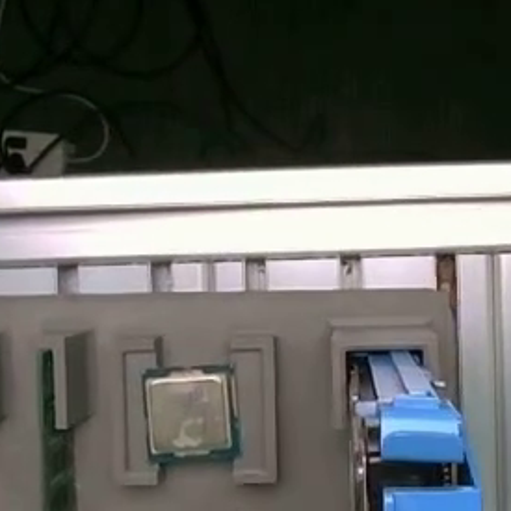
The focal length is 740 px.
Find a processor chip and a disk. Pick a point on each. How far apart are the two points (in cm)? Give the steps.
Processor chip: pixel (188, 415), depth ≈ 28.9 cm
Disk: pixel (420, 510), depth ≈ 14.9 cm
Offset across the image ≈ 8.1 cm
Depth offset = 28.9 − 14.9 = 14.0 cm
Distance = √(offset across the image² + depth offset²) = √(8.1² + 14.0²) = 16.2 cm
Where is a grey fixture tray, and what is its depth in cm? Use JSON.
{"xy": [287, 324], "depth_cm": 30.0}
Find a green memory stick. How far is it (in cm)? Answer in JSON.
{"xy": [62, 471], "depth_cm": 28.8}
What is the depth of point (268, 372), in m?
0.290
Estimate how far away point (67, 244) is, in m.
0.308
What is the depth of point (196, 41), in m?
1.132
